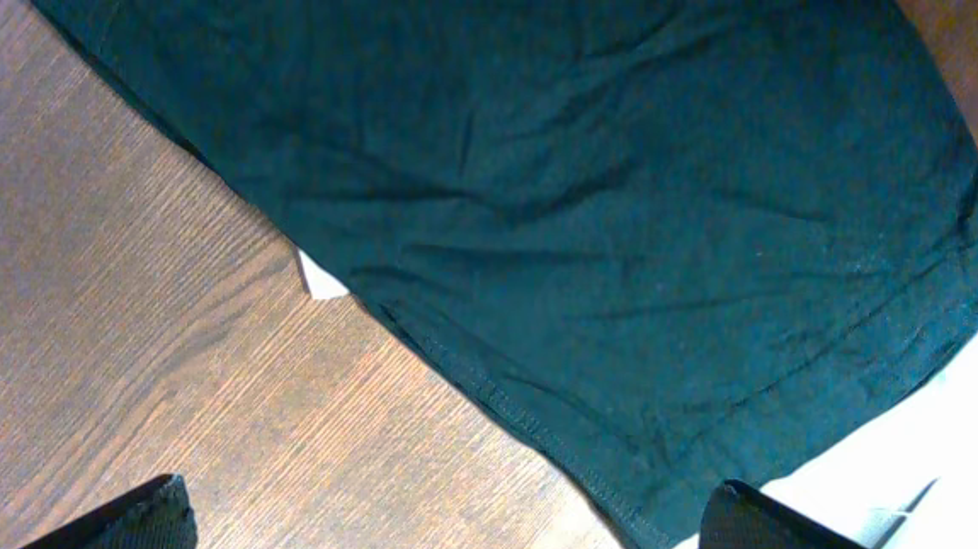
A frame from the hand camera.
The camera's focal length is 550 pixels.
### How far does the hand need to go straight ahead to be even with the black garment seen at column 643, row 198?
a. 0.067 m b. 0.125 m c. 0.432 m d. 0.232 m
d

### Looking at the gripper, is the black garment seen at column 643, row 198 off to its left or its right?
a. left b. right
b

